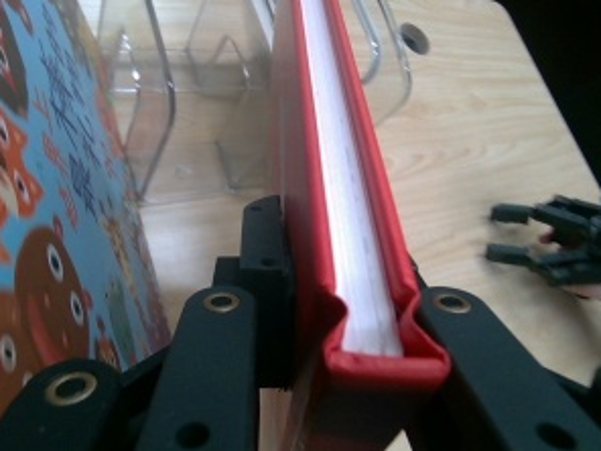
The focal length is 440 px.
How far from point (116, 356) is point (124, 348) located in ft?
0.05

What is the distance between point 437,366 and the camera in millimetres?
60

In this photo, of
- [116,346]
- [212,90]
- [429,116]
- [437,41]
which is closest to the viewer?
[116,346]

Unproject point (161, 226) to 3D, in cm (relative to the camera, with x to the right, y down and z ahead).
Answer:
(-10.6, 0.1, 32.9)

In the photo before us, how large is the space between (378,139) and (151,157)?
10.96 inches

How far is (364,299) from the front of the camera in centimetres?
6.9

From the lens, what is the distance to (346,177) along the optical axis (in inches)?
3.31

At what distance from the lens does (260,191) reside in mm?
385

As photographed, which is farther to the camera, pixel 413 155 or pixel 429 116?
pixel 429 116

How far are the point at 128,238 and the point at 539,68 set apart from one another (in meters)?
1.47

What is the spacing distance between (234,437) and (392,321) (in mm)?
30

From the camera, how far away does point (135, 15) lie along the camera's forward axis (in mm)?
256

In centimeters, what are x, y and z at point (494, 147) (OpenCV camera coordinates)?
(24.6, -10.0, 58.5)

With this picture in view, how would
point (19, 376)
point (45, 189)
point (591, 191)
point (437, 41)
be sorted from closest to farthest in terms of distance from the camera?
point (19, 376) < point (45, 189) < point (437, 41) < point (591, 191)

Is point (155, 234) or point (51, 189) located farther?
point (155, 234)

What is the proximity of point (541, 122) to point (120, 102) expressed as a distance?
23.07 inches

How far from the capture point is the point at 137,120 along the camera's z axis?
0.29m

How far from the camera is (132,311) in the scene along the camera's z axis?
0.665 ft

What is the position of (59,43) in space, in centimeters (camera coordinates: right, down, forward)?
(-11.2, -8.4, 19.5)

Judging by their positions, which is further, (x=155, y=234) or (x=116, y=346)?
(x=155, y=234)

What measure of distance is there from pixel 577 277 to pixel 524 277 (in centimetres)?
7.3

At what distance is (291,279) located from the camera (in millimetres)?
84

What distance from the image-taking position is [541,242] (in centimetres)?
53.4
